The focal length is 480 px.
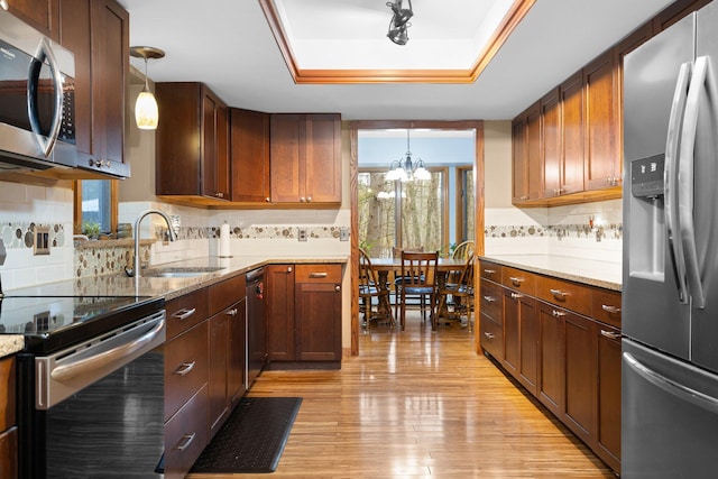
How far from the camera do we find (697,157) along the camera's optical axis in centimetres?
132

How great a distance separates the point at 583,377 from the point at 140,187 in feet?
9.59

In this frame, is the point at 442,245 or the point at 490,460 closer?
the point at 490,460

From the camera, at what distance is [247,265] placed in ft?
10.7

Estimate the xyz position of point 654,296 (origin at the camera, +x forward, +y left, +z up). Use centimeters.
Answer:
(152, -94, -18)

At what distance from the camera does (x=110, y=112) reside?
2.14 meters

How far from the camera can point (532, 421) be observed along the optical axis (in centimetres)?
284

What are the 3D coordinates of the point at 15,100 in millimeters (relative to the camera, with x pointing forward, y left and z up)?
(1432, 1026, 415)

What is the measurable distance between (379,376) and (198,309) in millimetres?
1914

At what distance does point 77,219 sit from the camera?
266 cm

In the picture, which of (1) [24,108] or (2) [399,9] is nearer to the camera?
(1) [24,108]

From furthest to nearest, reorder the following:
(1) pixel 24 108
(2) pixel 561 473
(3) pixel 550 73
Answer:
(3) pixel 550 73
(2) pixel 561 473
(1) pixel 24 108

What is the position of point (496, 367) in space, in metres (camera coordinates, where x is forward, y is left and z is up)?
(3.97, -1.14, -1.06)

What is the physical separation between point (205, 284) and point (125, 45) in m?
1.18

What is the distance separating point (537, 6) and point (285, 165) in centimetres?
246

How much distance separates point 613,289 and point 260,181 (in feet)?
9.59

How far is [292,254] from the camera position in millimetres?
4414

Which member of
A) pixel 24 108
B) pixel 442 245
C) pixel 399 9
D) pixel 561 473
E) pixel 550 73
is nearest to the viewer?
pixel 24 108

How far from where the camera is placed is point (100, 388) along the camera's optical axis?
1.30m

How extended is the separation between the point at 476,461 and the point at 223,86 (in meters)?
2.88

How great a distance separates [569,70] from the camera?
122 inches

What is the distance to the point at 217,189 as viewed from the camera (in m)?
3.66

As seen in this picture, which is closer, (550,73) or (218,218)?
(550,73)
